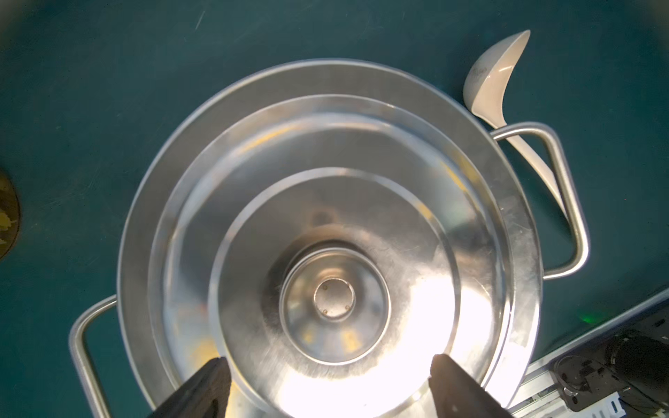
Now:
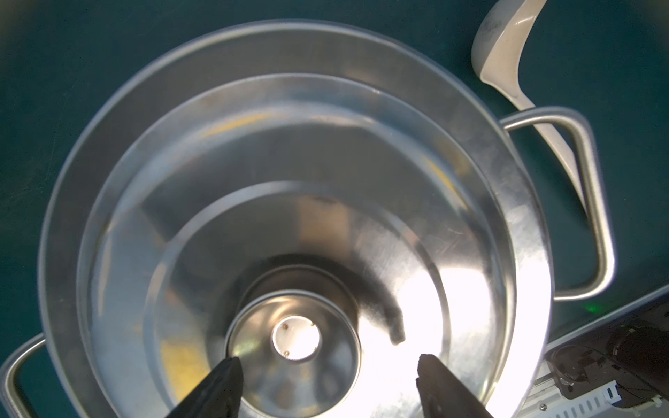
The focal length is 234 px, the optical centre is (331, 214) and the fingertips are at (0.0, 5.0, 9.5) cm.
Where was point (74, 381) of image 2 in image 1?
[133, 341]
